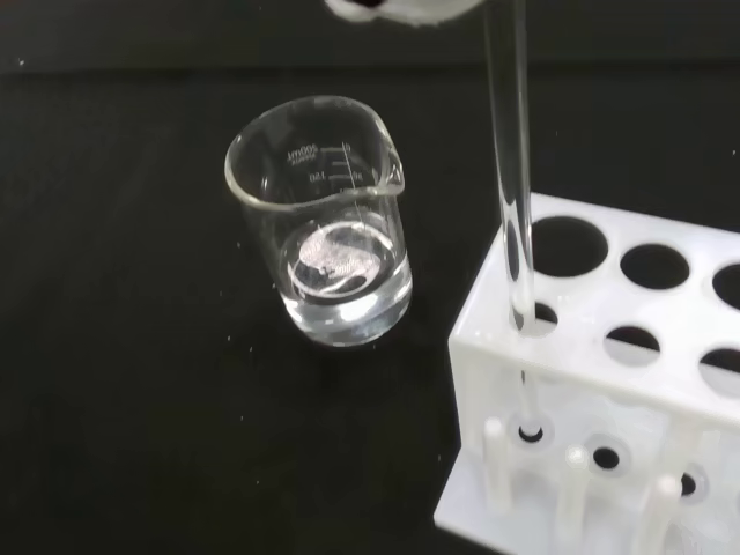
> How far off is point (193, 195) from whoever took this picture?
42.4 cm
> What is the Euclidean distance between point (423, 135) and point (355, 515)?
23.1 cm
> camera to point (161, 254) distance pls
39.8 cm
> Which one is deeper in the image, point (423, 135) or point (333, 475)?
point (423, 135)
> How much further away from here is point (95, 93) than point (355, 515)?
22.0 cm
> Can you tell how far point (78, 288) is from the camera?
39.2 cm
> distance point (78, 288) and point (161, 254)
4.8 cm
